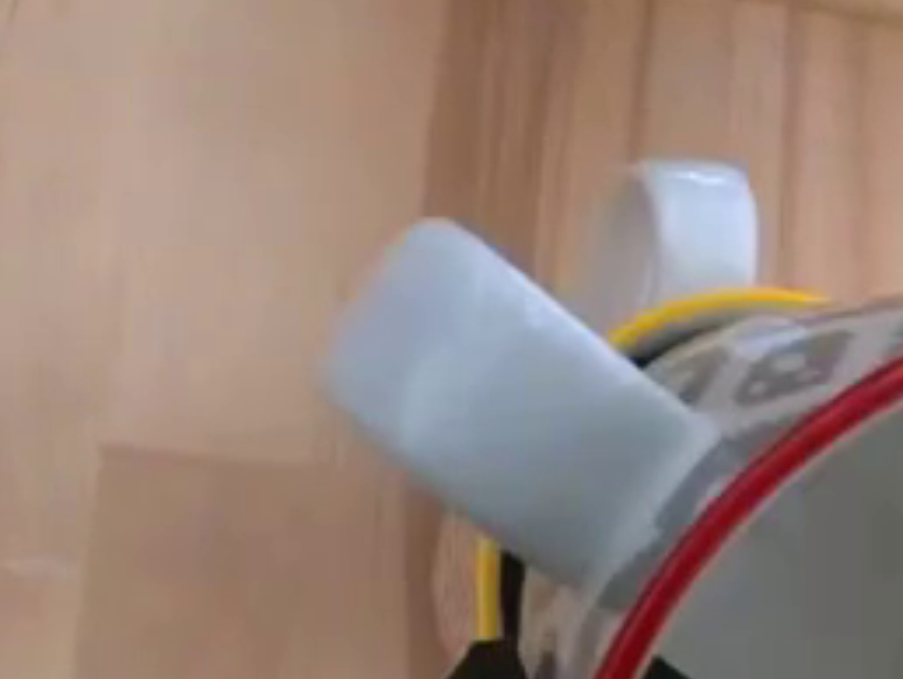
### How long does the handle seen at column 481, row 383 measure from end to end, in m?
0.026 meters.

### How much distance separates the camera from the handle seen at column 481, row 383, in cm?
8.0 centimeters.

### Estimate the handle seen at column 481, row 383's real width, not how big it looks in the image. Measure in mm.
16 millimeters.

